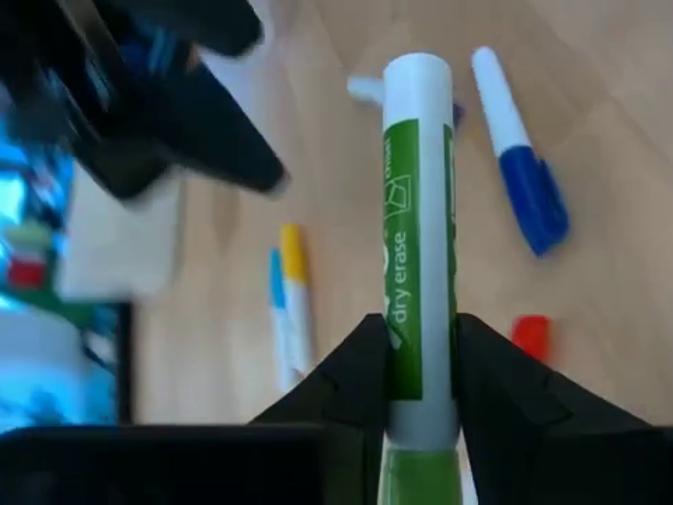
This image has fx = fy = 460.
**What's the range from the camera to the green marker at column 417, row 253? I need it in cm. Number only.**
9.8

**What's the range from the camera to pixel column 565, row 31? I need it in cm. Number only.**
15.1

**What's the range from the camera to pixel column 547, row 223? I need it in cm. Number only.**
13.7

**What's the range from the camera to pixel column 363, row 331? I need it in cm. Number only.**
9.3

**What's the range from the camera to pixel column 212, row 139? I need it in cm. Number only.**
18.0

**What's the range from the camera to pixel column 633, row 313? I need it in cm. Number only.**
12.0

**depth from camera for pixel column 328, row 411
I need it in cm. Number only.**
6.2

